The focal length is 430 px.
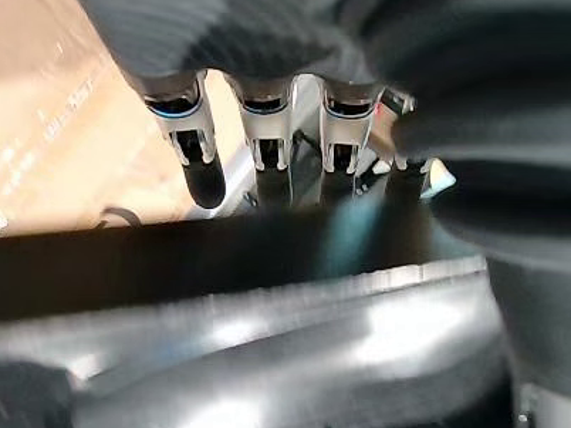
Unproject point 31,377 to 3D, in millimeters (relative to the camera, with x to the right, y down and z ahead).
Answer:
(-54, 35, 92)

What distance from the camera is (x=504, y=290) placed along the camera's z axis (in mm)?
67

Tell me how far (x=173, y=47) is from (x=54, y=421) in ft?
0.281

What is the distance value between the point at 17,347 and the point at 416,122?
0.289 ft

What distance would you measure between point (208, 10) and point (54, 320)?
6.3cm

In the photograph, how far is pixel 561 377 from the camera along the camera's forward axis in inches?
2.44

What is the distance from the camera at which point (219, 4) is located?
83mm

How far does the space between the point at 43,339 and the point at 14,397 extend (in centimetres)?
1.9

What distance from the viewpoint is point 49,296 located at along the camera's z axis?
0.082m

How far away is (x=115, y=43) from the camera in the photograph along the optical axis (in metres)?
0.100

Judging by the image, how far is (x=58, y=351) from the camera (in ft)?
0.296

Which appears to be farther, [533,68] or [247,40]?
[247,40]

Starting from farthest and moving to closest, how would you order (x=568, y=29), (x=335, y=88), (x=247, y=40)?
(x=335, y=88)
(x=247, y=40)
(x=568, y=29)

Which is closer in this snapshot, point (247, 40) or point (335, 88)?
point (247, 40)

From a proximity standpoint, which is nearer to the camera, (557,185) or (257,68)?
(557,185)

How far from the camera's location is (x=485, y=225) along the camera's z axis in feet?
0.211

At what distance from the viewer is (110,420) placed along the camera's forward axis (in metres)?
0.099

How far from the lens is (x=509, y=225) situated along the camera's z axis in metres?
0.060

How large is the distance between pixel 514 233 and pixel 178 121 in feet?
0.370

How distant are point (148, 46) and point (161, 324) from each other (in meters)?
0.057

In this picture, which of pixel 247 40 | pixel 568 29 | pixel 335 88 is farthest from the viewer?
pixel 335 88

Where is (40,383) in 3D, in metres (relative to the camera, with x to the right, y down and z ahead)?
(-0.053, 0.037, 0.093)

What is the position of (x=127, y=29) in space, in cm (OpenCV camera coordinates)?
(-3.1, -3.5, 9.3)
